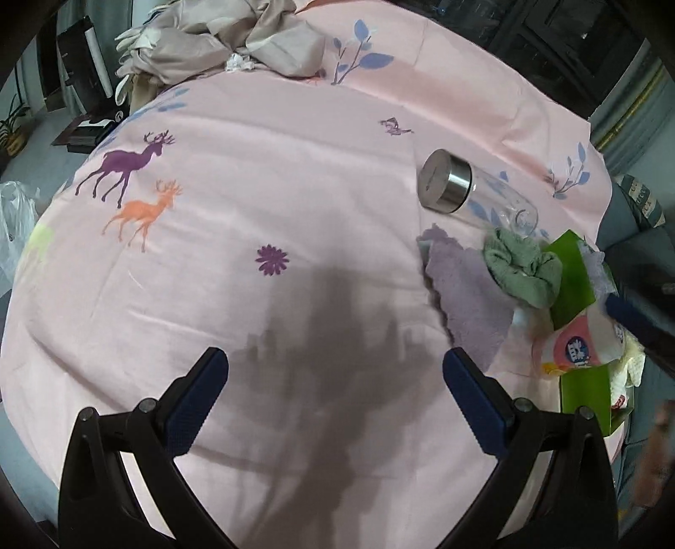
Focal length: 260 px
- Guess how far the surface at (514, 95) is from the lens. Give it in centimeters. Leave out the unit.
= 35.1
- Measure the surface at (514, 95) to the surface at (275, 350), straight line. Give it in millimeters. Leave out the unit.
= 631
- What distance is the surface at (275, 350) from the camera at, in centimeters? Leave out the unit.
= 15.7
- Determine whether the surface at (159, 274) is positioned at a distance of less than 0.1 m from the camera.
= no
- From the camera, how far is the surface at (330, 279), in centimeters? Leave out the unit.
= 19.2
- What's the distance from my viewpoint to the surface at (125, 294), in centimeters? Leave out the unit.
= 13.7
